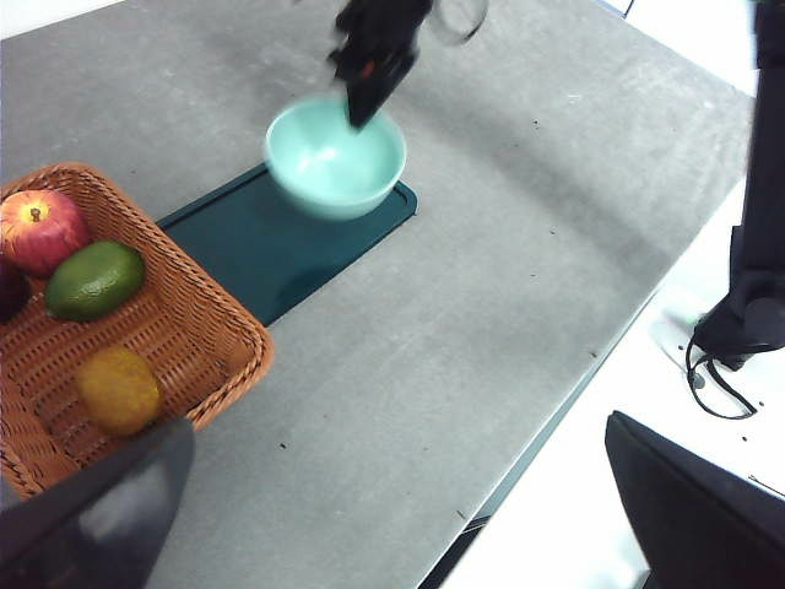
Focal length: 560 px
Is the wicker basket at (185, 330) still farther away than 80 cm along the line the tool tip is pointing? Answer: no
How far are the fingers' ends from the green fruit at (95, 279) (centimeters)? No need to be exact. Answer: 42
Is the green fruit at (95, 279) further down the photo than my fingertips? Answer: no
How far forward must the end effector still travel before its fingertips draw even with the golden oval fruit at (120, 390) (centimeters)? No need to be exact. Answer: 26
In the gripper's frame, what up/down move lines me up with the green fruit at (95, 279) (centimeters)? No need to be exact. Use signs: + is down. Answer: 8
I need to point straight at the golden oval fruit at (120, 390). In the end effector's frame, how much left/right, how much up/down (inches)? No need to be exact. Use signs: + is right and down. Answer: [-8, 6]
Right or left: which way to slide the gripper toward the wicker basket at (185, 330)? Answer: left
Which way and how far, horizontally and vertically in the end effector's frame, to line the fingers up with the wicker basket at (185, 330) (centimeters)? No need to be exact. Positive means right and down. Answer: [-19, 13]
